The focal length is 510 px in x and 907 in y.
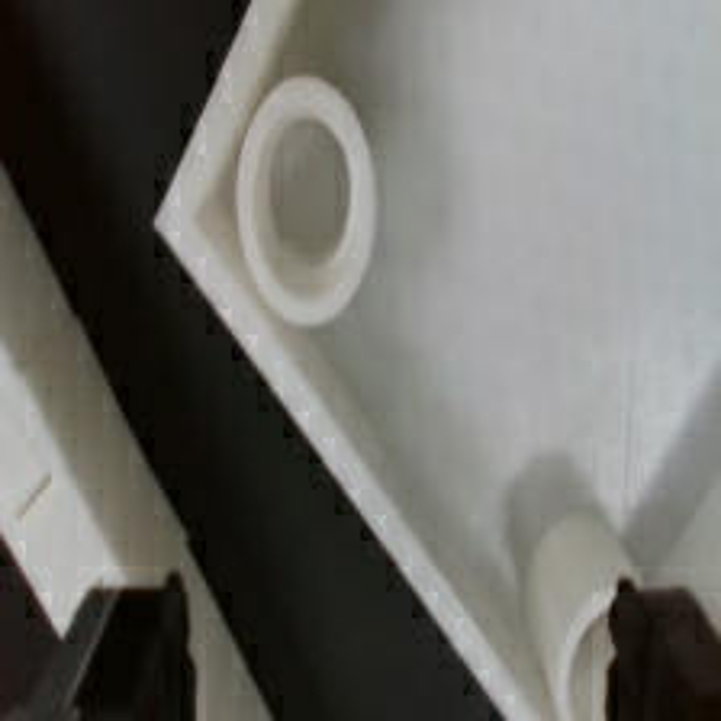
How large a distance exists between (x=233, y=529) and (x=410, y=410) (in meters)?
0.06

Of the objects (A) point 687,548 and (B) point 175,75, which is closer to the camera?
(B) point 175,75

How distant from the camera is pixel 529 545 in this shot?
0.17 m

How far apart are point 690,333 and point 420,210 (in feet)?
0.29

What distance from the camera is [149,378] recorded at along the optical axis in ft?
0.50

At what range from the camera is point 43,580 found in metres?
0.14

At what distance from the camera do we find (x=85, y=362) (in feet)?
0.48

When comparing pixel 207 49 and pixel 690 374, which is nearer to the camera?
pixel 207 49

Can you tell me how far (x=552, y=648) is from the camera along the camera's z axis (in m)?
0.15

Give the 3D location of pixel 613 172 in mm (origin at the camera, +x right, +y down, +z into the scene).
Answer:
(73, -30, 150)

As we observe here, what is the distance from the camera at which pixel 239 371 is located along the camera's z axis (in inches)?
6.06

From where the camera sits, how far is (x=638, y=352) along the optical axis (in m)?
0.16

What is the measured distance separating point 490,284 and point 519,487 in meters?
0.04

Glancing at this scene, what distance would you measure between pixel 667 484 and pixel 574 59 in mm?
86

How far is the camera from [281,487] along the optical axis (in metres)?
0.16

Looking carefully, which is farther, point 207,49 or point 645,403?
point 645,403

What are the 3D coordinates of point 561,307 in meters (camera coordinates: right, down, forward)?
(0.060, -0.008, 0.156)

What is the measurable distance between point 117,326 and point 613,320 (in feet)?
0.49

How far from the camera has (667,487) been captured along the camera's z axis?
0.555ft

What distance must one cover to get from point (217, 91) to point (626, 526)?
14.8 centimetres

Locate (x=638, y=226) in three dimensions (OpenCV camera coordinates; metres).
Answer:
(0.082, -0.022, 0.153)
